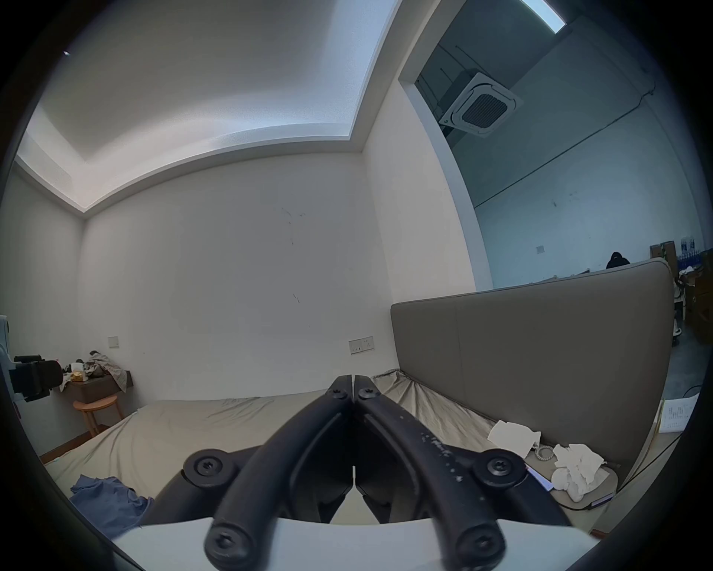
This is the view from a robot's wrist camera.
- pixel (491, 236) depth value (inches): 192
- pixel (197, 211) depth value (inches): 51
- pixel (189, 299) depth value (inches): 47
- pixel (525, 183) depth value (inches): 136
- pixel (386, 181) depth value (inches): 53
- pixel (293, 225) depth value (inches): 57
